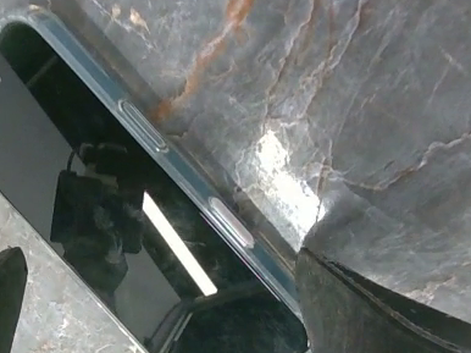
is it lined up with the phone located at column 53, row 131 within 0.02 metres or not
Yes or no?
no
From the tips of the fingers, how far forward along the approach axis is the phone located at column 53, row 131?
43 millimetres
